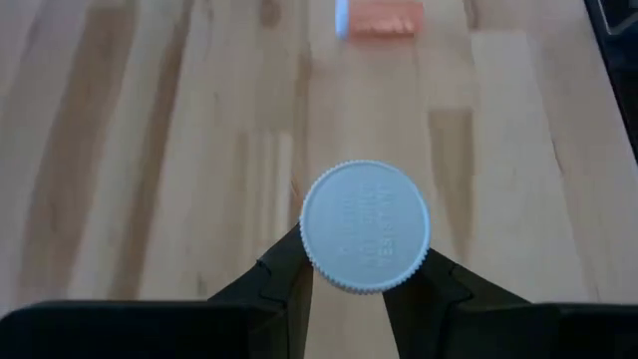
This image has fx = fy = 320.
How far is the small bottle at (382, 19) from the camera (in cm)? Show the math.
Actual span: about 6.6 cm
Endpoints: (335, 19), (422, 19)
Apparent span = 422 - 335 = 87 px
Distance from the camera = focal length * actual span / apparent span = 320 * 6.6 / 87 = 24.3 cm
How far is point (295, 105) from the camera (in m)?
0.232
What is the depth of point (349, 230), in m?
0.069
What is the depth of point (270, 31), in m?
0.254
